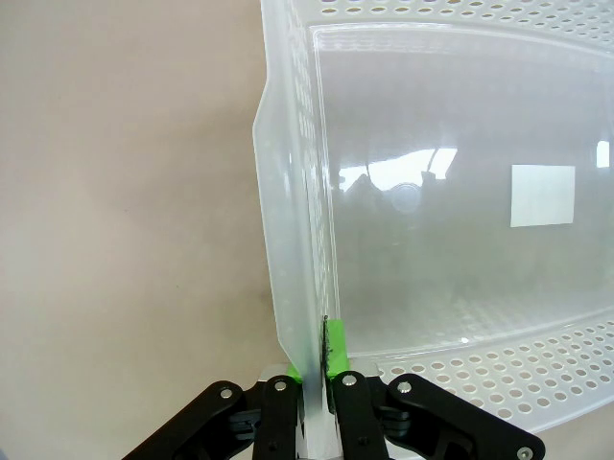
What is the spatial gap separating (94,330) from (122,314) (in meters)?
0.032

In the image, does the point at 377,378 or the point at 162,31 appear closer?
the point at 377,378

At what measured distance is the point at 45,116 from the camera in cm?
16.7

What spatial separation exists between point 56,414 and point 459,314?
343mm

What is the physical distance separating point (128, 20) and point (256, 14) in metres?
0.077

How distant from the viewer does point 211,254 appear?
0.183 metres

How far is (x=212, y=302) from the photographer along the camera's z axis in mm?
190

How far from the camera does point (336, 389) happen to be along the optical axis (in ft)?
0.325

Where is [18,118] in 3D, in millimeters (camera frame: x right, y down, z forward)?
(-195, -79, 167)

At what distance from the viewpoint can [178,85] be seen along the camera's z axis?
16.1 centimetres

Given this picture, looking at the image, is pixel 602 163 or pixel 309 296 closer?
pixel 309 296

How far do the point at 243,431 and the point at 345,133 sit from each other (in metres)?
0.135

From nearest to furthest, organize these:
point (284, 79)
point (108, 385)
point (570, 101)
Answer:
1. point (284, 79)
2. point (570, 101)
3. point (108, 385)

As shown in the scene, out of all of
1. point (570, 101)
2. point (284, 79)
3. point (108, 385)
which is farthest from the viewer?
point (108, 385)

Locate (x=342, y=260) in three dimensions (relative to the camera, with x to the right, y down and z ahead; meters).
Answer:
(0.018, 0.013, 0.180)

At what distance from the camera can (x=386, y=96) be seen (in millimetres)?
157

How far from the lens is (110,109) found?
0.165 metres

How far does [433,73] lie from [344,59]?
44 mm

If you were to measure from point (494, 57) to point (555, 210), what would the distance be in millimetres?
95

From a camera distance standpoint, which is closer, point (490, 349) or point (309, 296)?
point (309, 296)

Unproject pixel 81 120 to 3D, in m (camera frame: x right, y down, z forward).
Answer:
(-0.133, -0.068, 0.167)

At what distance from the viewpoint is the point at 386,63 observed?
152mm

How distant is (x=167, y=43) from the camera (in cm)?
15.6
